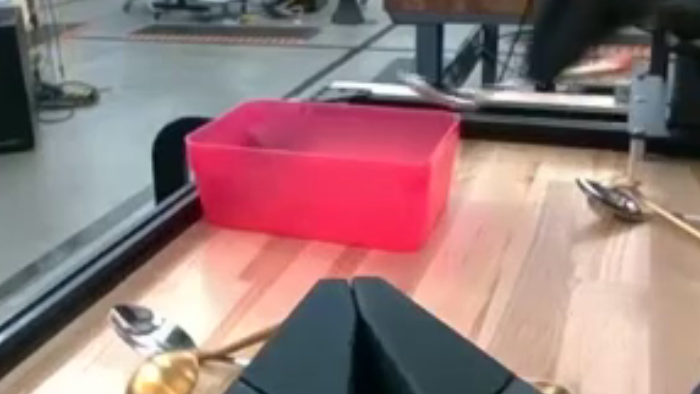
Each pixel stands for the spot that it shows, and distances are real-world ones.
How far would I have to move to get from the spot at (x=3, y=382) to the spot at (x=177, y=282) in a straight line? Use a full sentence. The 3D distance between the spot at (x=3, y=382) and the spot at (x=177, y=282) comes to 5.3 inches.
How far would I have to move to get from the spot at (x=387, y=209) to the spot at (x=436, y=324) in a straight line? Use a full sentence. The 3D distance between the spot at (x=387, y=209) and the spot at (x=436, y=324) comes to 18.9 inches.
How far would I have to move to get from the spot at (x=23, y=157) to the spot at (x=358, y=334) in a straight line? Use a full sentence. The 3D distance between the spot at (x=23, y=157) and the spot at (x=358, y=334) comes to 144.1 inches.
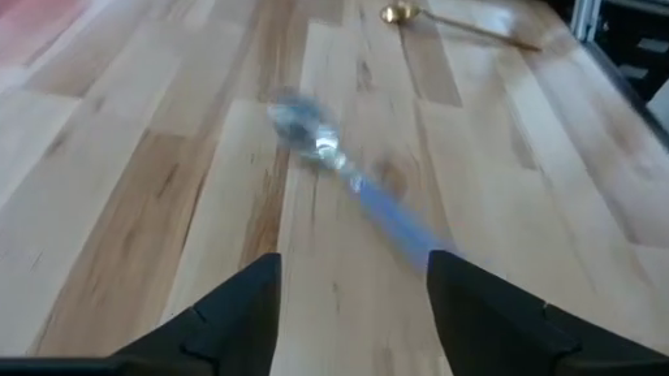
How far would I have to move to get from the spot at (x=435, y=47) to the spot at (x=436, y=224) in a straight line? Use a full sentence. The 3D distance between the spot at (x=435, y=47) and the spot at (x=436, y=224) comes to 9.1 inches.
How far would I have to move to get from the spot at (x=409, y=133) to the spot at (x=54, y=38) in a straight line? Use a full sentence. The 3D distance between the spot at (x=409, y=133) and the spot at (x=54, y=38) comes to 10.4 inches.
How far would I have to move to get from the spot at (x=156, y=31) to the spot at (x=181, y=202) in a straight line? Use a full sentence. The 3D distance between the spot at (x=156, y=31) and the spot at (x=181, y=202) comes to 7.2 inches.
